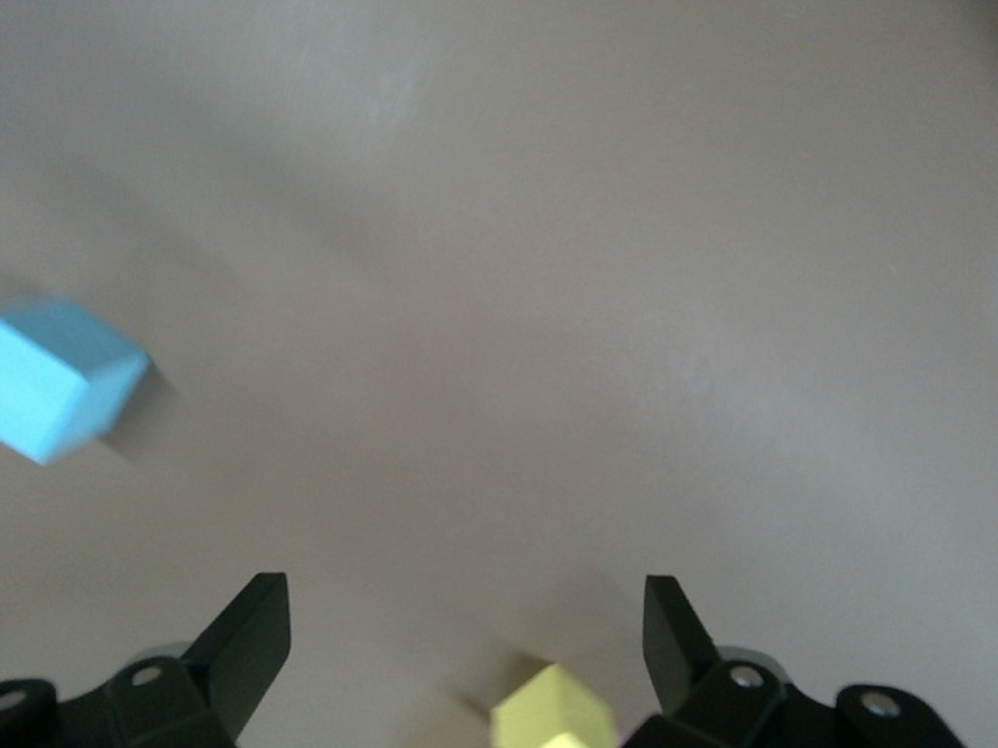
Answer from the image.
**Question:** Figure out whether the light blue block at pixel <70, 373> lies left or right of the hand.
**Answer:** left

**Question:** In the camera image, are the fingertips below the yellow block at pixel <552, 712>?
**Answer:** nope

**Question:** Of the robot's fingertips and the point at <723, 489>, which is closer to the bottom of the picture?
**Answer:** the robot's fingertips

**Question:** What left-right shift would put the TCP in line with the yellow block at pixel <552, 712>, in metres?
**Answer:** 0.04 metres to the right

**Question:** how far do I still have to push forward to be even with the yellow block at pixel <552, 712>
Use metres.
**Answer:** roughly 0.22 metres

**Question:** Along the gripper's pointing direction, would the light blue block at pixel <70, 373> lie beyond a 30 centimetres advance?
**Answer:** nope

